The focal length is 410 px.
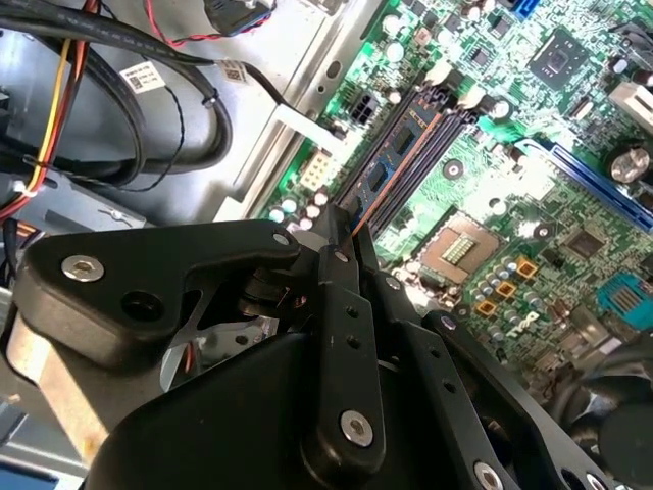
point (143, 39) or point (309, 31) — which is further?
point (309, 31)

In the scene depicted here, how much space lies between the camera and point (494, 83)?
0.679ft

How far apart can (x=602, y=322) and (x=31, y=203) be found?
340 mm

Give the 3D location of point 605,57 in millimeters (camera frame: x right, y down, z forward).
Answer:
(141, -94, 202)

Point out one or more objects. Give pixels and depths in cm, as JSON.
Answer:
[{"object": "ram", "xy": [393, 174], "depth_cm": 15.5}]

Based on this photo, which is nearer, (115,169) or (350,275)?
(350,275)

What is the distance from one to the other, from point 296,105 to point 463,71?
89mm

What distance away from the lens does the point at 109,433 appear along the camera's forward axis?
5.6 cm

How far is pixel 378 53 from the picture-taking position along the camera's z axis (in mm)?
200

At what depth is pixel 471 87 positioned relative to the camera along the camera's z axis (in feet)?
0.634

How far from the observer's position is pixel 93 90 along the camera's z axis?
216 mm

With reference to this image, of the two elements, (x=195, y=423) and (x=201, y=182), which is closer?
(x=195, y=423)

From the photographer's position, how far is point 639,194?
239 mm

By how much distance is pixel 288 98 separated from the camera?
0.224 meters

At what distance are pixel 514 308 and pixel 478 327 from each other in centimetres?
2.8

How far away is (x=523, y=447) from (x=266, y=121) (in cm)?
19.9

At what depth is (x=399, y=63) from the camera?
0.201 metres

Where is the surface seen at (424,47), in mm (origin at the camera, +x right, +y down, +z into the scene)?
(49, -97, 197)
